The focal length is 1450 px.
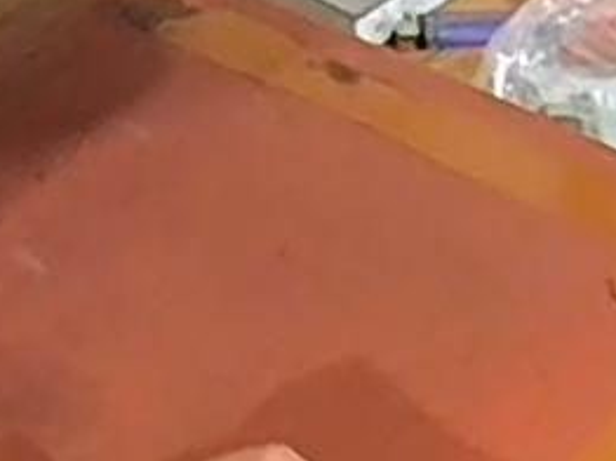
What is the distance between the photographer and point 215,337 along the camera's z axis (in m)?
0.51

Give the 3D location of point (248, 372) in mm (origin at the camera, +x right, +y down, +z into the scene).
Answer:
(-20, 49, 495)

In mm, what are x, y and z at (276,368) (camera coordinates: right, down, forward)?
(-11, 47, 495)

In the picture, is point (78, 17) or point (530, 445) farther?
point (78, 17)

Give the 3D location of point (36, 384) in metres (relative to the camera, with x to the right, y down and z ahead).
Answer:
(-0.092, 0.052, 0.497)

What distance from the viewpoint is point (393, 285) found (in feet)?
1.70

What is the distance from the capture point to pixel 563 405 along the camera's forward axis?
1.534 ft

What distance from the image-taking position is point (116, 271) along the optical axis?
0.54 meters

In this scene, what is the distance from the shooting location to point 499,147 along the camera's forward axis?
0.57 m

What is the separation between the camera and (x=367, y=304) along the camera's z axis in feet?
1.68

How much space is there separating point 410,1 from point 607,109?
15.6 cm

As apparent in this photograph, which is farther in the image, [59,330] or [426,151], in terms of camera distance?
[426,151]

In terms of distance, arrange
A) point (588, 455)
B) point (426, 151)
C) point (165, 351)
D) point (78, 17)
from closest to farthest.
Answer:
point (588, 455) < point (165, 351) < point (426, 151) < point (78, 17)

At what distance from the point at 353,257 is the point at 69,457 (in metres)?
0.13

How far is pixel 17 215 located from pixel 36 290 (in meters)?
0.04

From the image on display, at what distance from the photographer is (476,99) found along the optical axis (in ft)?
1.93

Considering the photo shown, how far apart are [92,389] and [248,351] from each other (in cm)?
5.4

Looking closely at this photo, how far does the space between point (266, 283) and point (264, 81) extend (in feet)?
0.41

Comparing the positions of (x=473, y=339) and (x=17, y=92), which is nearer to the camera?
(x=473, y=339)

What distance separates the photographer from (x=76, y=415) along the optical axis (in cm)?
48.5

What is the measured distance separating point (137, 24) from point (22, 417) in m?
0.23

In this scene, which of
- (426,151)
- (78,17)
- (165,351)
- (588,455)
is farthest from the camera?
(78,17)

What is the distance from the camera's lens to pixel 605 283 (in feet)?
1.66
